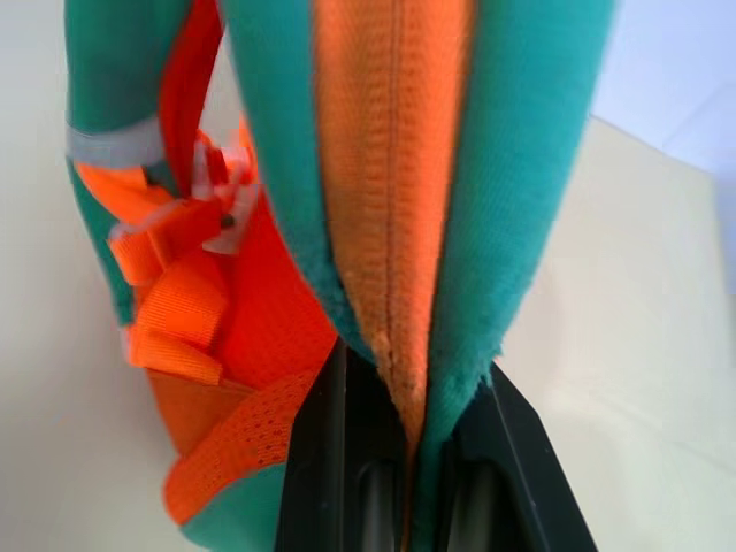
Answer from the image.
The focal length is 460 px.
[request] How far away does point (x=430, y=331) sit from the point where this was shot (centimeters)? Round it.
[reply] 6 centimeters
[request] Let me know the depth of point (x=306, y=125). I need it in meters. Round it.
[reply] 0.06 meters
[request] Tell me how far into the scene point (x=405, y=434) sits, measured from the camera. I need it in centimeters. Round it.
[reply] 6 centimeters
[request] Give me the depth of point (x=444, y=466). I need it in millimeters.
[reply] 63 millimeters
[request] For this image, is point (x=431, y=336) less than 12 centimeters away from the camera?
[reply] yes
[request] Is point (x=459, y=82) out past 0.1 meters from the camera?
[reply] no
